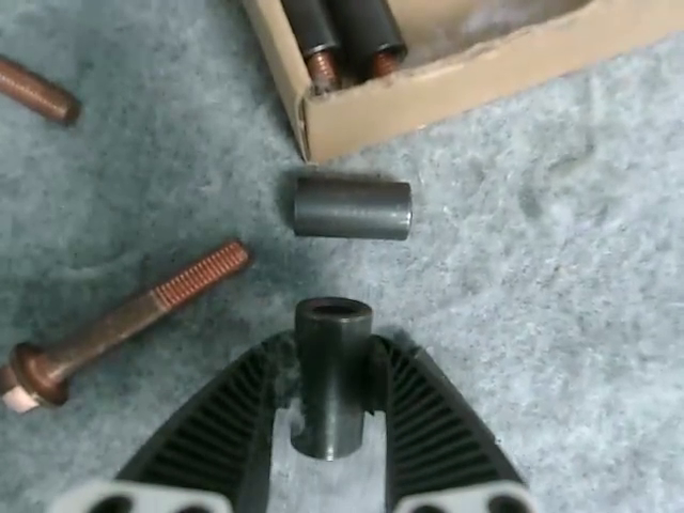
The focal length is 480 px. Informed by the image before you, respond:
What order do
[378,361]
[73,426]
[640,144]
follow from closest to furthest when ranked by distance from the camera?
1. [378,361]
2. [73,426]
3. [640,144]

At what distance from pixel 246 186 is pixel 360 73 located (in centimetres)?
5.1

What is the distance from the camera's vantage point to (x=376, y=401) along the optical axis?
11.2 centimetres

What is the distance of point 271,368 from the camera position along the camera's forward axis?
109mm

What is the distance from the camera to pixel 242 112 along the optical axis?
0.157 m

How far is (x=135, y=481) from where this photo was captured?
7.6cm

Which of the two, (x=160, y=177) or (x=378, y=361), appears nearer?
(x=378, y=361)

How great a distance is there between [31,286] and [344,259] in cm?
9.5

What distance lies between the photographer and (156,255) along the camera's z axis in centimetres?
14.9

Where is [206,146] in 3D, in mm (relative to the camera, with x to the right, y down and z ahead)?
(-47, -35, 155)

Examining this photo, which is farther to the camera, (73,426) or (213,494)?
(73,426)

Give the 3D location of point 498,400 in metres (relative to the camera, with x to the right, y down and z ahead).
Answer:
(0.045, 0.044, 0.150)

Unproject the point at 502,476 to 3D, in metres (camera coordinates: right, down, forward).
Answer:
(0.025, 0.037, 0.081)

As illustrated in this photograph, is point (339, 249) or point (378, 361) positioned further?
point (339, 249)

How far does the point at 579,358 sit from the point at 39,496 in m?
0.167

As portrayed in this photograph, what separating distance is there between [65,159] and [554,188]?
157 mm

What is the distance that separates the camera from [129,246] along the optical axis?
149mm

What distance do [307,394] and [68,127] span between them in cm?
11.5

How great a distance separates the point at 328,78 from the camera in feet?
0.486

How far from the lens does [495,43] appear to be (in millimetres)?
115

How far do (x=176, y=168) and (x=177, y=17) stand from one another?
0.169ft

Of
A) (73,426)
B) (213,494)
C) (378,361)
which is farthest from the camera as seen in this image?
(73,426)

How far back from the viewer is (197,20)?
0.160 metres
